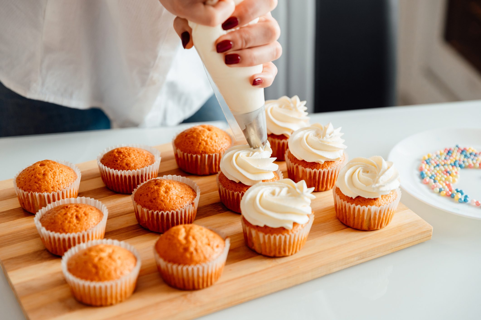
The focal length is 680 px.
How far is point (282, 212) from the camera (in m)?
0.659
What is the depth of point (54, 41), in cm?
84.4
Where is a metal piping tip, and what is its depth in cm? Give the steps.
Pixel: (254, 127)
Edges: (249, 112), (259, 146)
Size in pixels = √((259 − 249)² + (146 − 112)²) = 35 px
True size ≈ 3.8 cm
Depth = focal length × true size / size in pixels = 680 × 3.8 / 35 = 73.8 cm
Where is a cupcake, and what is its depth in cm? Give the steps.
Pixel: (277, 217)
Edges: (260, 253), (293, 182)
Size in pixels = √((293 − 260)² + (253 − 182)²) = 78 px
True size ≈ 7.6 cm
Depth = focal length × true size / size in pixels = 680 × 7.6 / 78 = 66.3 cm
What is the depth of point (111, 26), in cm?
85.5
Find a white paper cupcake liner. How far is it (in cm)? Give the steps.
Pixel: (103, 287)
Edges: (65, 278), (136, 279)
Size in pixels = √((136 − 65)² + (279 − 278)²) = 71 px
True size ≈ 6.3 cm
Depth = focal length × true size / size in pixels = 680 × 6.3 / 71 = 60.3 cm
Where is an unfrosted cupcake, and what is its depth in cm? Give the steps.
Pixel: (101, 271)
Edges: (63, 274), (139, 268)
Size in pixels = √((139 − 63)² + (274 − 268)²) = 76 px
True size ≈ 6.8 cm
Depth = focal length × true size / size in pixels = 680 × 6.8 / 76 = 60.8 cm
